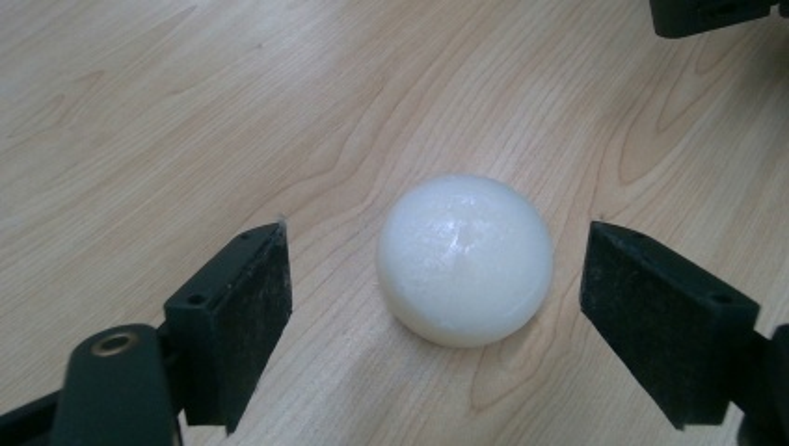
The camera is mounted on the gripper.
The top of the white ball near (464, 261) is 0.038 m above the table.
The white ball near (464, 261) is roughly 0.063 m across.
